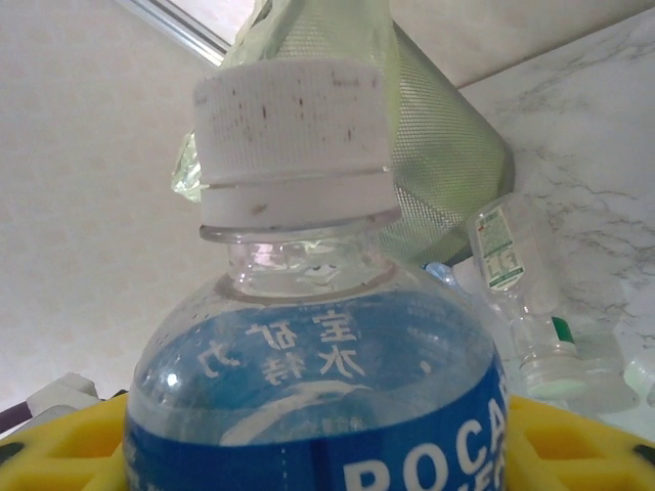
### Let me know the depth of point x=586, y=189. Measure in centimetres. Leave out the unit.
34.8

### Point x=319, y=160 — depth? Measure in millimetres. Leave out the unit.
70

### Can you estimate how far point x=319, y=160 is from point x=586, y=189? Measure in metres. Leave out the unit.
0.361

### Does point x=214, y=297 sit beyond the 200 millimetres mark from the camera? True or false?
false

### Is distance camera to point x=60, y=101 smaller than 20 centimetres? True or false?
false

